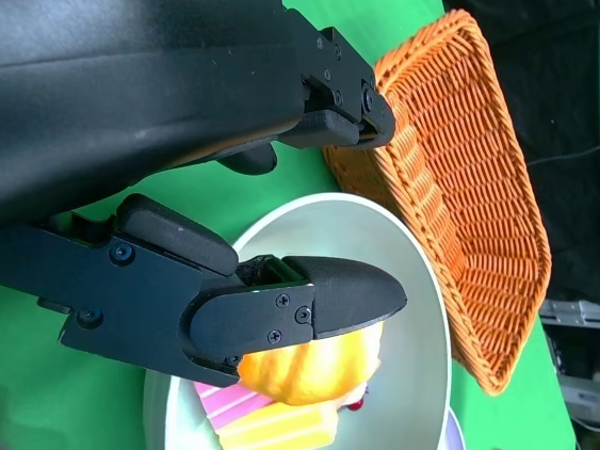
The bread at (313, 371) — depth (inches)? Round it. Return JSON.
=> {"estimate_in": 8}
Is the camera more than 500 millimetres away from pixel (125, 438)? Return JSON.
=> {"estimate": false}
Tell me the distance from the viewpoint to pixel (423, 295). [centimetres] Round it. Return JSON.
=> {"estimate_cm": 28}
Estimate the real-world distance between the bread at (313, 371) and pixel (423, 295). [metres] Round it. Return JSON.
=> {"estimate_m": 0.12}
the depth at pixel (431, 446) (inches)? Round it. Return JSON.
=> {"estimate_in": 11}
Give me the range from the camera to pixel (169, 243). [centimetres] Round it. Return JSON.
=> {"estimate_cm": 11}
